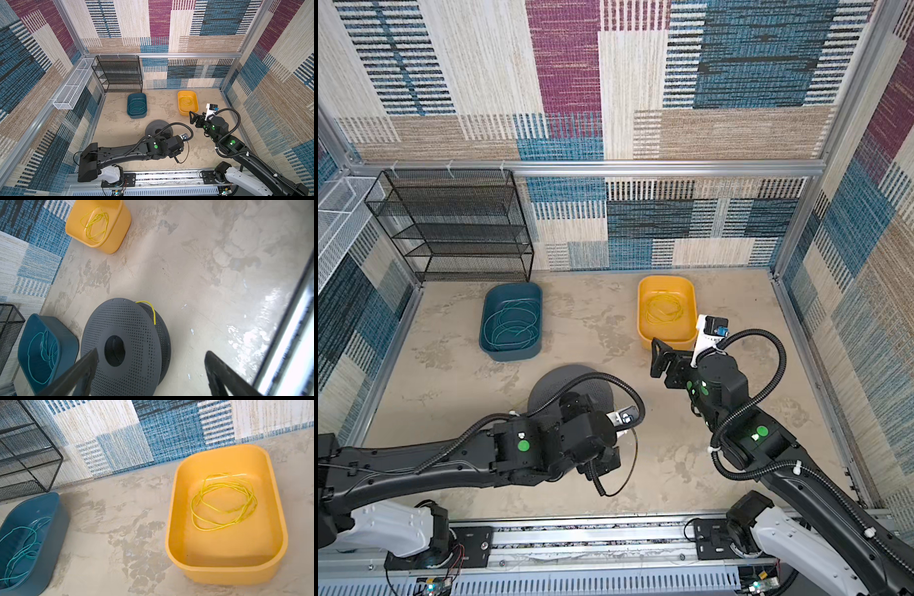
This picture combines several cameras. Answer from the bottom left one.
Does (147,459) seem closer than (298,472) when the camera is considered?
No

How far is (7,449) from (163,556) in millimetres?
544

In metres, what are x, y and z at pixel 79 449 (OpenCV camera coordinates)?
(-0.221, -0.128, 0.651)

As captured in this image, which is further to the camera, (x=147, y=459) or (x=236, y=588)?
(x=147, y=459)

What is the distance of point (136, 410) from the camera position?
0.57 metres

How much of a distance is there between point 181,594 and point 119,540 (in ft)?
0.57

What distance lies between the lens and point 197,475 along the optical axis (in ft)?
1.66

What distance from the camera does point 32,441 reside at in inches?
25.25

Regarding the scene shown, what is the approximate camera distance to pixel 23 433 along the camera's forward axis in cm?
62.4

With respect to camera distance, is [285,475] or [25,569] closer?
[285,475]

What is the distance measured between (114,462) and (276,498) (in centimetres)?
44.3

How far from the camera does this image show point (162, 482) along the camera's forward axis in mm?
568

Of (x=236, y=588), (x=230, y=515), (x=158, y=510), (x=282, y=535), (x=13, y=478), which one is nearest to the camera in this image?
(x=282, y=535)

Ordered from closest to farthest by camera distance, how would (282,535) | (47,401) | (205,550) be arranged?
(282,535) → (205,550) → (47,401)

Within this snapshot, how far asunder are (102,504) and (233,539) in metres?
0.32

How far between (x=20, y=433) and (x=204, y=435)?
494mm

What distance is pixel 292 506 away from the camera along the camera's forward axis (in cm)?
41.4

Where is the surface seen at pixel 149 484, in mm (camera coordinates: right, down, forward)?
(-20, -31, 578)

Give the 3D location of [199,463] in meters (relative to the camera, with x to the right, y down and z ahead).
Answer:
(0.084, -0.065, 0.491)

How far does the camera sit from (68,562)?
496 millimetres

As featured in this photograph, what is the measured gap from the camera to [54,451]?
63.5 centimetres

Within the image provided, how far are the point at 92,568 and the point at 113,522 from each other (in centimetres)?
11.0

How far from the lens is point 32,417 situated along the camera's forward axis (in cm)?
54.7
